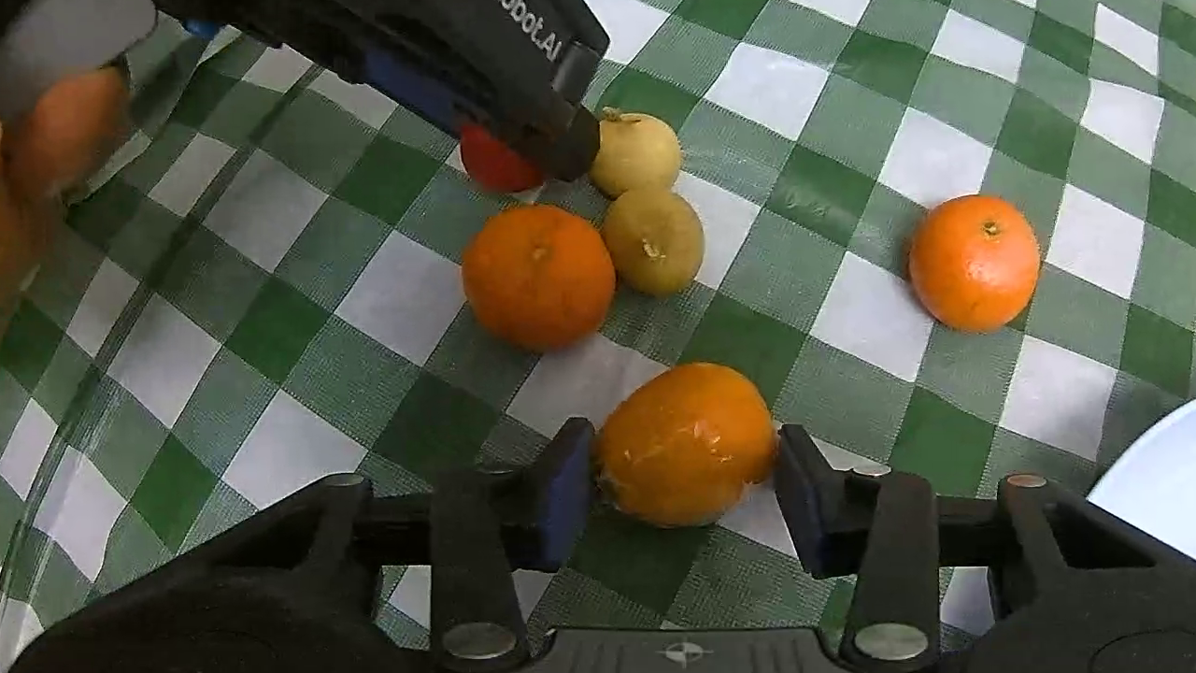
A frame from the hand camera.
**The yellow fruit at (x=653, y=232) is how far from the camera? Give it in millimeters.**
about 181 millimeters

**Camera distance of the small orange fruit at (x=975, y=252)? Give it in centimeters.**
about 17.9 centimeters

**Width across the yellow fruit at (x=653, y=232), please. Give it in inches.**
about 1.0 inches

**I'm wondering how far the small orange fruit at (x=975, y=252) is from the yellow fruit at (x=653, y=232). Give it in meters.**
about 0.087 meters

